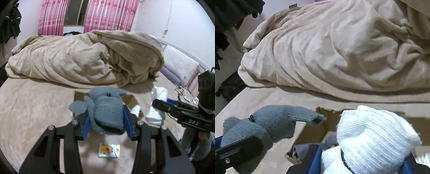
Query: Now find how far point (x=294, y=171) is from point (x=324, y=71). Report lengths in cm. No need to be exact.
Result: 43 centimeters
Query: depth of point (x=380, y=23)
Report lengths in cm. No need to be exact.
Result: 38 centimeters
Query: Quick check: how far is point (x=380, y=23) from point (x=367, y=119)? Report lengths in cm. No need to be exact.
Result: 33 centimeters
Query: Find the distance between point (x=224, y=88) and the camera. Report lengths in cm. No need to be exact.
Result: 172 centimeters
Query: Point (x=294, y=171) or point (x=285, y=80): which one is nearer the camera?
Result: point (x=294, y=171)
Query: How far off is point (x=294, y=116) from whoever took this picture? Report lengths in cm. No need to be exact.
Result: 19 centimeters
